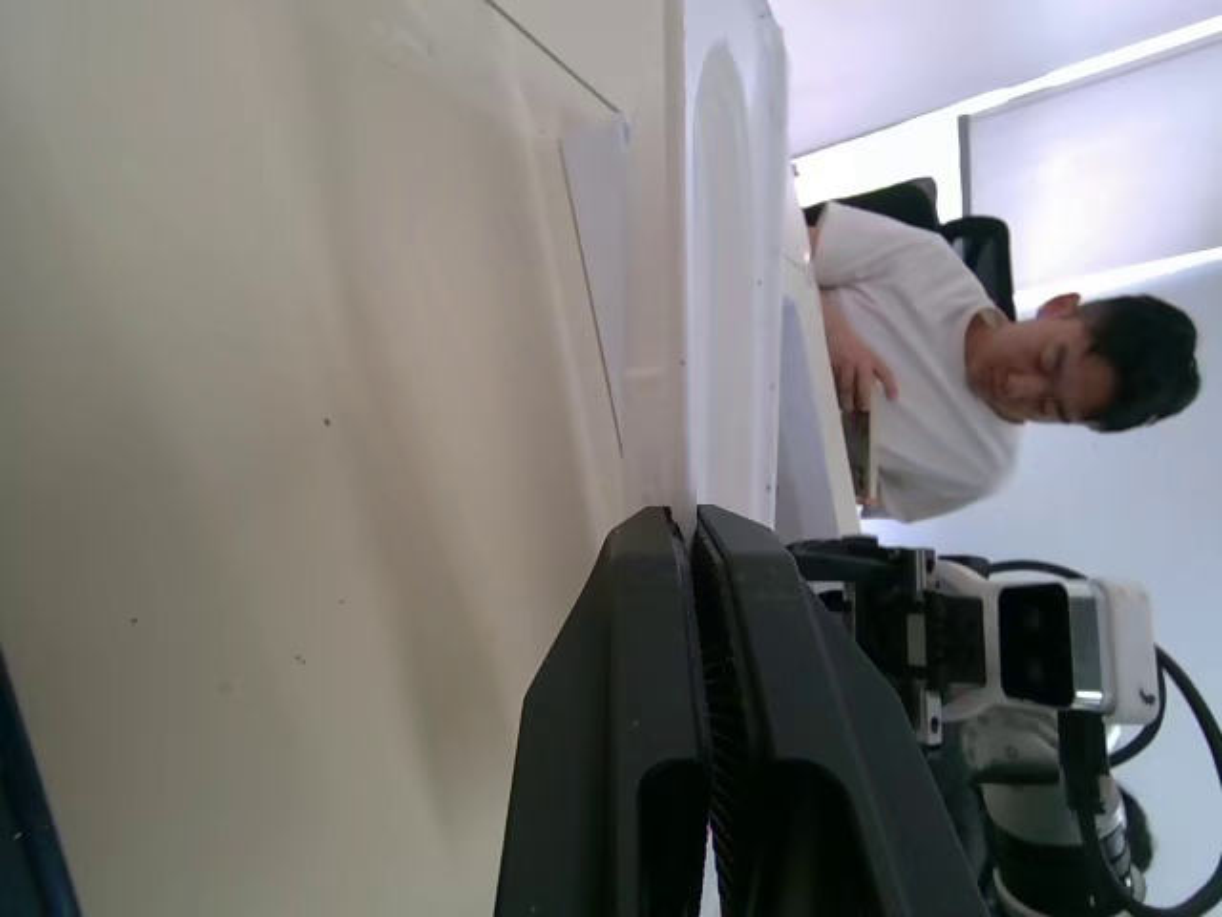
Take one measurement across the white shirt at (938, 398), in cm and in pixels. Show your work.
Real size ≈ 40.2 cm
Edges: (887, 218), (969, 504)
Apparent size = √((969 - 887)² + (504 - 218)²) = 298 px
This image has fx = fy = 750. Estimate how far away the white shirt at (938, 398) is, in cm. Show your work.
Distance from the camera = focal length · real size / apparent size = 750 · 40.2 / 298 = 101.2 cm
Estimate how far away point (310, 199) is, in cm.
16.7
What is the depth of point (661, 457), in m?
0.095
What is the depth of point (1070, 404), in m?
0.932
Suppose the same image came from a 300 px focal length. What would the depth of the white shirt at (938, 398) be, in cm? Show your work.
Distance from the camera = focal length · real size / apparent size = 300 · 40.2 / 298 = 40.5 cm
